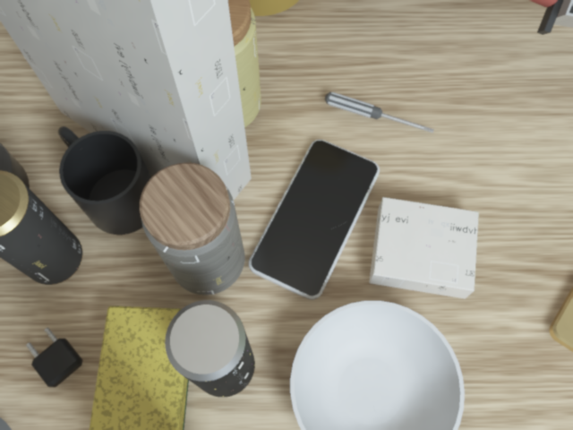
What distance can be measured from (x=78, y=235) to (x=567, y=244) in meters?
0.451

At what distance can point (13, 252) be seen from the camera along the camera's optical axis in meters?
0.457

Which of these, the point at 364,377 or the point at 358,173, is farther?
the point at 358,173

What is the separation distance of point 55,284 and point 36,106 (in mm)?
191

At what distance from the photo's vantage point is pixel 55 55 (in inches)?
18.29

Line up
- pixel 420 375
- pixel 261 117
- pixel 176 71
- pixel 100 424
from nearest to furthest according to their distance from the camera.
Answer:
pixel 176 71, pixel 100 424, pixel 420 375, pixel 261 117

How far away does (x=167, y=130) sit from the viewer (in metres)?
0.440

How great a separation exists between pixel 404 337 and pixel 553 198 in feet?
0.672

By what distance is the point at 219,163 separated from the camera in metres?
0.492

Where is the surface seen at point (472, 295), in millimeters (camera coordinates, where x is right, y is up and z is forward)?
(166, -71, 545)

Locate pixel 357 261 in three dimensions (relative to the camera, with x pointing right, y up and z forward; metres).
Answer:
(0.065, -0.042, 0.556)

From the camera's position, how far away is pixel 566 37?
25.38 inches

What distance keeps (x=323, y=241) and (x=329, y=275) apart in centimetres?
3.2

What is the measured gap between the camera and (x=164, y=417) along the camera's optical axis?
1.573 feet

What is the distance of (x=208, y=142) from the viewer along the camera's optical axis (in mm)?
448

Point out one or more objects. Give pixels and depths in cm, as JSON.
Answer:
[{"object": "bowl", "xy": [376, 372], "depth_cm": 51.7}, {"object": "screwdriver", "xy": [365, 109], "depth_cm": 59.9}]

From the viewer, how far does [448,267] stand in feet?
1.717

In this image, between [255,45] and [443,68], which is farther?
[443,68]
